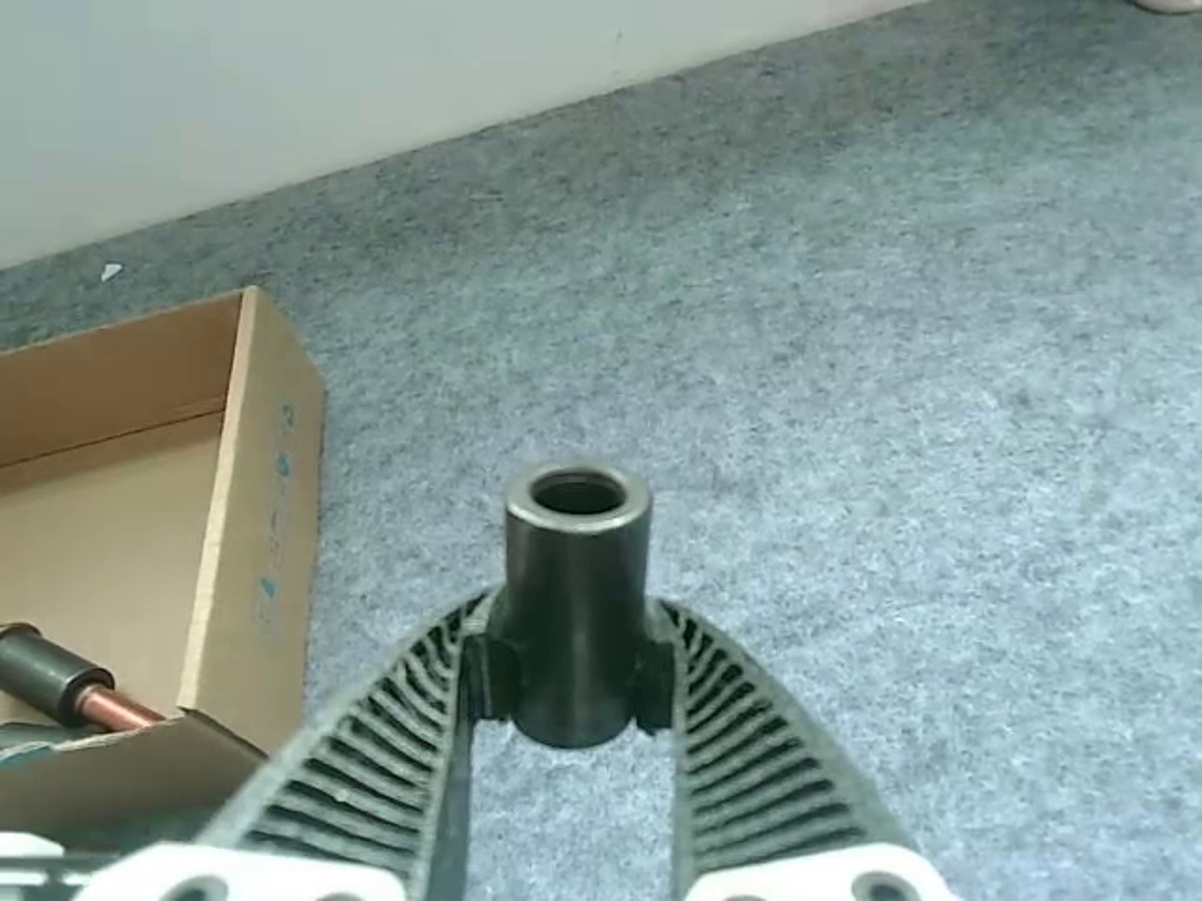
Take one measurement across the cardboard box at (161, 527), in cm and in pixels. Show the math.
Real size ≈ 15.8 cm
Edge pixels: (161, 314), (161, 809)
Size in pixels = 809 - 314 = 495 px
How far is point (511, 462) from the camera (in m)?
0.285
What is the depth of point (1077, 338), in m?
0.275
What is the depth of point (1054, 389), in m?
0.264
